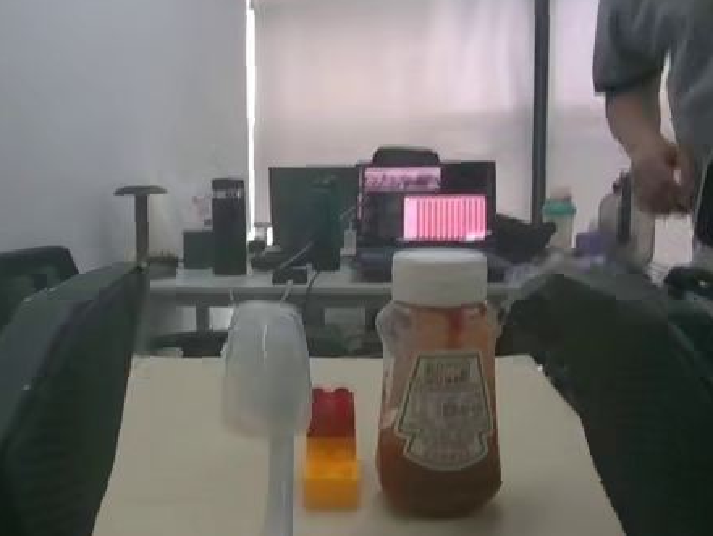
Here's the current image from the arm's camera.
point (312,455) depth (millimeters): 416
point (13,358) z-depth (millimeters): 66
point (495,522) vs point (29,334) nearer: point (29,334)
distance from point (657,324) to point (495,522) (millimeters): 344
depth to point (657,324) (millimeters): 78
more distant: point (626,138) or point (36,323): point (626,138)
